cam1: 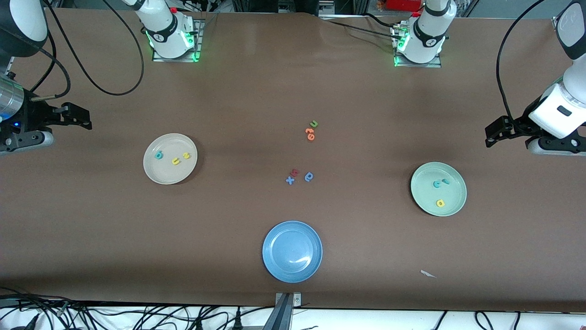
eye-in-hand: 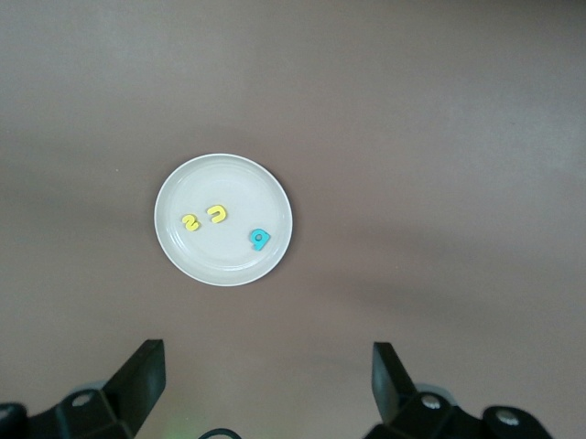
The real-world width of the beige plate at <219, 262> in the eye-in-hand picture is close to 20.1 cm.
